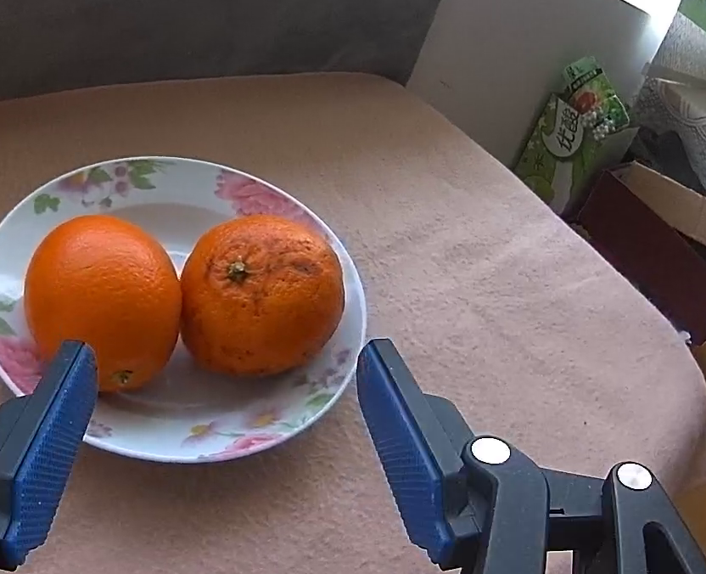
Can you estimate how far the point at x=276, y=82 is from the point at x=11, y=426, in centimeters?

About 41.0 centimetres

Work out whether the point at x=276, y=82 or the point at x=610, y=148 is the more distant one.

The point at x=610, y=148

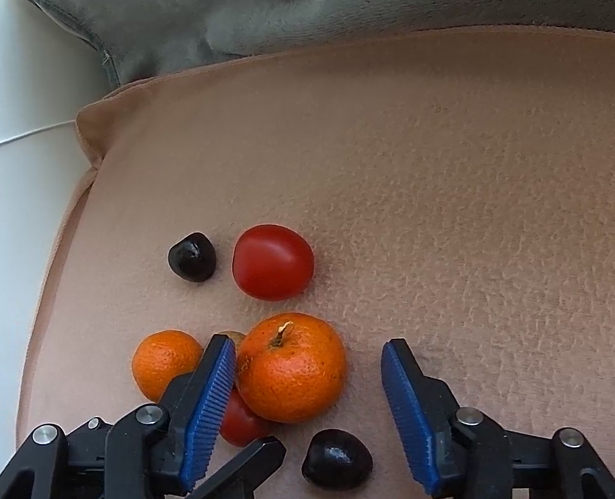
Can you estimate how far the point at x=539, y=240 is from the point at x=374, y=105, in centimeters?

About 10.0 centimetres

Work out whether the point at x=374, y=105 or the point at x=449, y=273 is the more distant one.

The point at x=374, y=105

